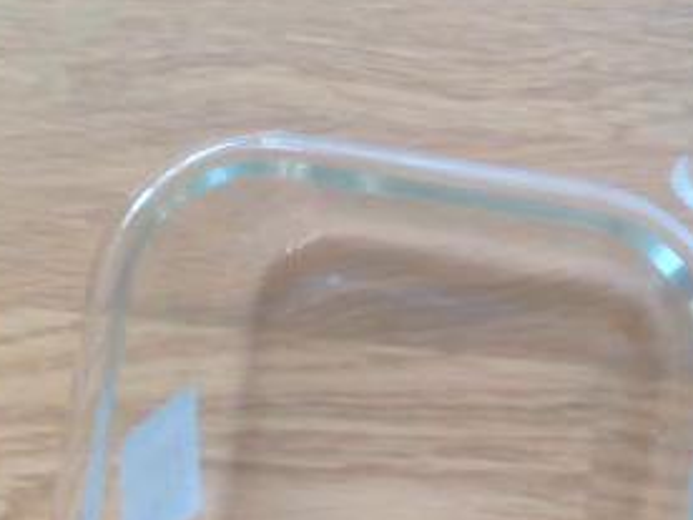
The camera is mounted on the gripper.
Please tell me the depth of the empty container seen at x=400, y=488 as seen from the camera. ~33.7 cm
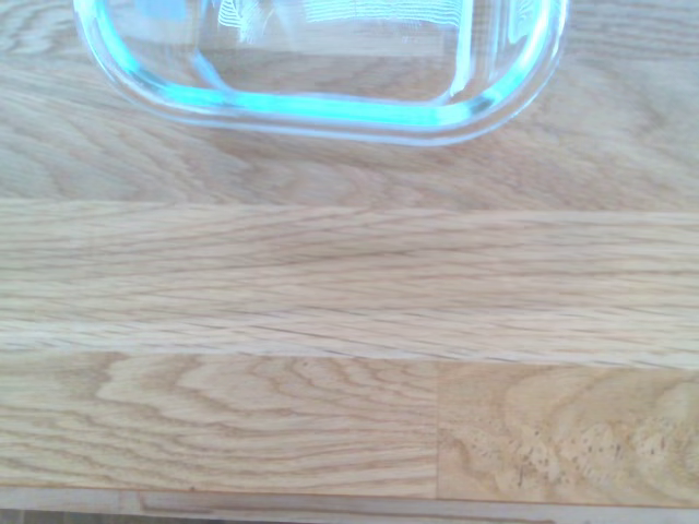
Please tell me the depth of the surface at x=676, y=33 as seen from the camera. ~21.9 cm
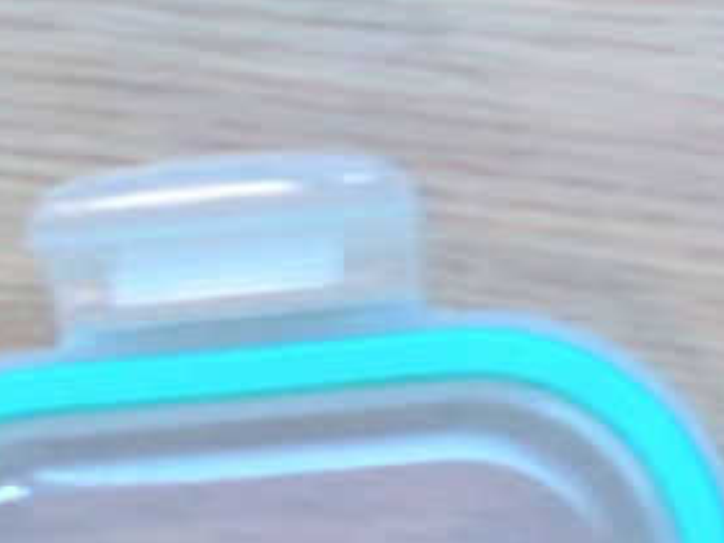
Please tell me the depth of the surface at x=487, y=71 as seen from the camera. ~21.4 cm
